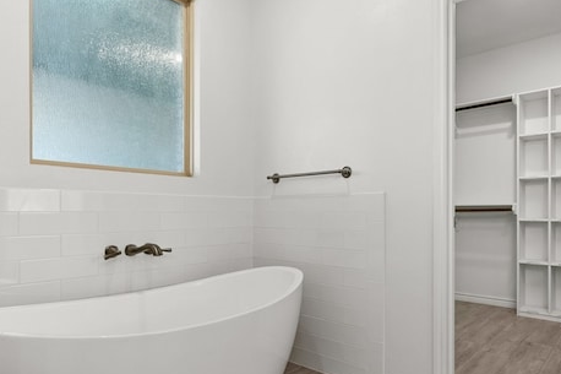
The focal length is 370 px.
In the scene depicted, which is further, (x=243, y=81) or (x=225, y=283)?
(x=243, y=81)

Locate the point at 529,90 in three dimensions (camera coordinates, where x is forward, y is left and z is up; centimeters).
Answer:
(327, -230, 90)

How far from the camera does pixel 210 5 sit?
255cm

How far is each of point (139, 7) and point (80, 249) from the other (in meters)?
1.43

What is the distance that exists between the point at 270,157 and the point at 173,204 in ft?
2.30

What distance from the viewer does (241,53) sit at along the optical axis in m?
2.71

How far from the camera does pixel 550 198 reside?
2962 millimetres

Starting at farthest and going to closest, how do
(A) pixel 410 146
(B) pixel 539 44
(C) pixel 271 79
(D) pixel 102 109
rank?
(B) pixel 539 44 > (C) pixel 271 79 > (D) pixel 102 109 > (A) pixel 410 146

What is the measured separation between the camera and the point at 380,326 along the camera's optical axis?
189cm

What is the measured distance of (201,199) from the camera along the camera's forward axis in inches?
94.1

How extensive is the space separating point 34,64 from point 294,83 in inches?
52.4

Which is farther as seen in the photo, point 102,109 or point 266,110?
point 266,110

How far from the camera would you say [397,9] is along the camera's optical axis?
1.94 metres

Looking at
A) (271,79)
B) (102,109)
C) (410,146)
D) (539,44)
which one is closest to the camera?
(410,146)

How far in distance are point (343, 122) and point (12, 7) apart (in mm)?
1601

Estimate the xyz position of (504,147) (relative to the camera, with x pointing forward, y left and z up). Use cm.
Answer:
(342, -216, 38)

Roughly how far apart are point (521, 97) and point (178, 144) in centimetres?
297

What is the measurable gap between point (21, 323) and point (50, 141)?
858mm

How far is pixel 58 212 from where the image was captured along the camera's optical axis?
1843mm

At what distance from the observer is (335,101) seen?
7.22 feet

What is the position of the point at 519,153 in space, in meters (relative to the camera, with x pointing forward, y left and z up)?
(3.20, -2.18, 0.30)

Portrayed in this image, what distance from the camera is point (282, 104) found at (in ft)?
8.22
